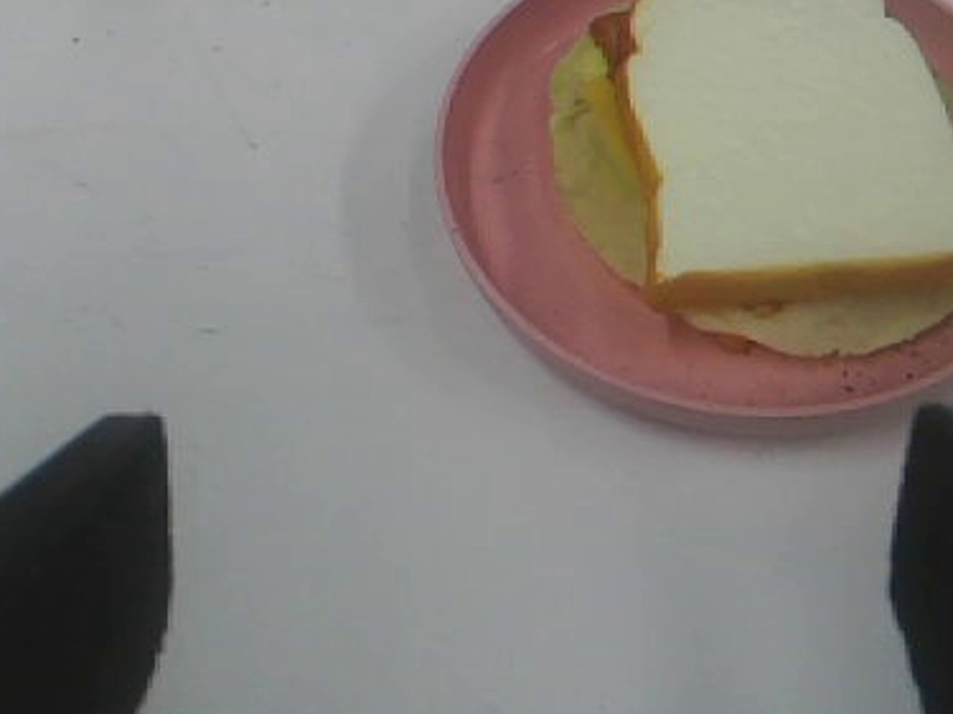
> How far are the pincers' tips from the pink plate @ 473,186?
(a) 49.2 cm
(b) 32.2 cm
(b) 32.2 cm
